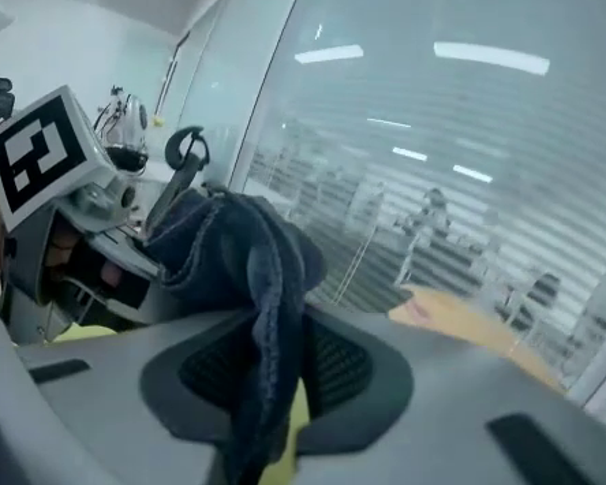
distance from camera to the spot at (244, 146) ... 64 cm
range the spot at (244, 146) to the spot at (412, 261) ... 61 cm
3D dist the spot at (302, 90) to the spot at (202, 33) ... 174 cm
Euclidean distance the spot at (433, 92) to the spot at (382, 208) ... 25 cm
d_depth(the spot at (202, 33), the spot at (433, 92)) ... 81 cm
